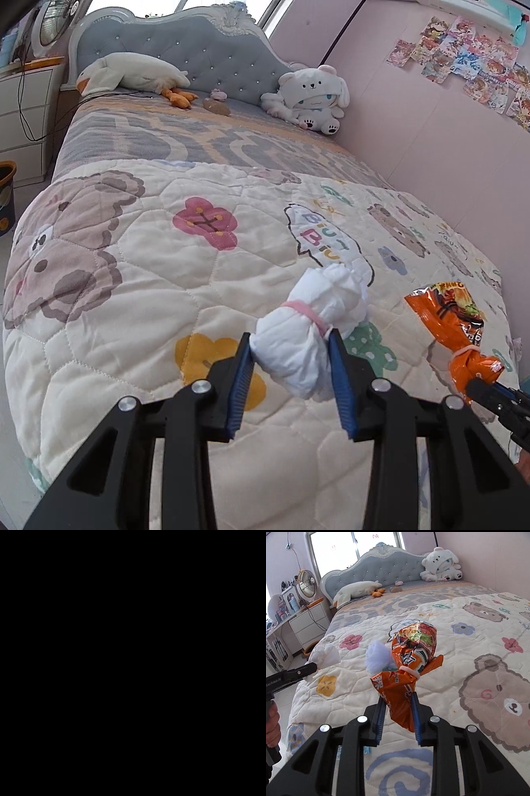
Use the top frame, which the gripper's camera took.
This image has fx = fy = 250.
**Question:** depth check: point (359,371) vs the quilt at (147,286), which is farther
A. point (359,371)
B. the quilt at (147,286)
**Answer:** B.

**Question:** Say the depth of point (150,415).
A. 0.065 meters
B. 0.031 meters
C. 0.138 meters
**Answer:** A.

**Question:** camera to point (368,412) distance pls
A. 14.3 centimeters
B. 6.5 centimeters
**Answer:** B.

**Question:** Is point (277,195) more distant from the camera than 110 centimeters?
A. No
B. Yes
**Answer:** A.

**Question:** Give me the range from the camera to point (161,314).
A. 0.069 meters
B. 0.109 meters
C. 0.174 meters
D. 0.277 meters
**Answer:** C.

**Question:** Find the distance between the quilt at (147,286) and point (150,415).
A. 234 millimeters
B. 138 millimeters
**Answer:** B.

